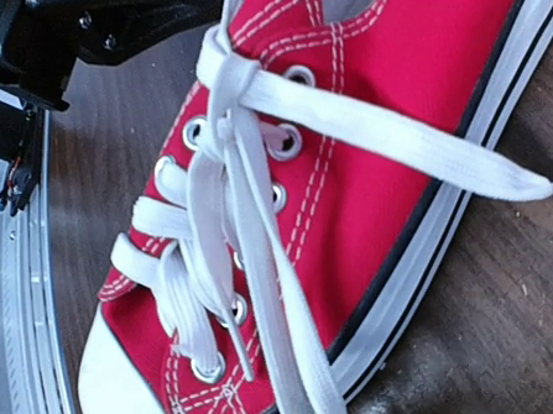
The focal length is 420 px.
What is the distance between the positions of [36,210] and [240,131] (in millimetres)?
344

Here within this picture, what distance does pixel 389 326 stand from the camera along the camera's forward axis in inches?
3.90

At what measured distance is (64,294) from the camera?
268 mm

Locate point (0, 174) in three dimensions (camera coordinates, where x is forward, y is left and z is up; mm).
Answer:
(528, 407, 49)

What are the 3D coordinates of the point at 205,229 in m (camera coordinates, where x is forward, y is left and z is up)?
(0.104, 0.018, -0.005)

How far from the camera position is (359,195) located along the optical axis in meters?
0.095

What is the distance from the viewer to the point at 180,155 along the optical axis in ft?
0.378

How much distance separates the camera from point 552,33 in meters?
0.095

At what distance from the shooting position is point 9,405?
0.313 m

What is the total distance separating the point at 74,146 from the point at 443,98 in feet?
1.055

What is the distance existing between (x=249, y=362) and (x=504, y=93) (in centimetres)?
9.6

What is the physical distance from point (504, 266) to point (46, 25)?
0.595 ft

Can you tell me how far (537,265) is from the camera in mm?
92

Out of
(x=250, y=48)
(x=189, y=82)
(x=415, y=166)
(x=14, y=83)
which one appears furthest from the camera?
(x=189, y=82)

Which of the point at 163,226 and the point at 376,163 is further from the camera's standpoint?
the point at 163,226

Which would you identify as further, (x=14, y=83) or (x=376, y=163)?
(x=14, y=83)

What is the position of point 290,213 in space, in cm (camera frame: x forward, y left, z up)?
(10.7, -0.3, -0.2)

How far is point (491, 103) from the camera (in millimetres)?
92

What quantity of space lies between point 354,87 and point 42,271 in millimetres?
306

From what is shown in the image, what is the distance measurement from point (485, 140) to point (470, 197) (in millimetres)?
18

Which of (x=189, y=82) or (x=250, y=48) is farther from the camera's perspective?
(x=189, y=82)

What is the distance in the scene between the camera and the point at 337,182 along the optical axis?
10.1cm

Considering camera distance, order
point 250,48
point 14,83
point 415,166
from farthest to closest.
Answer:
point 14,83 → point 250,48 → point 415,166
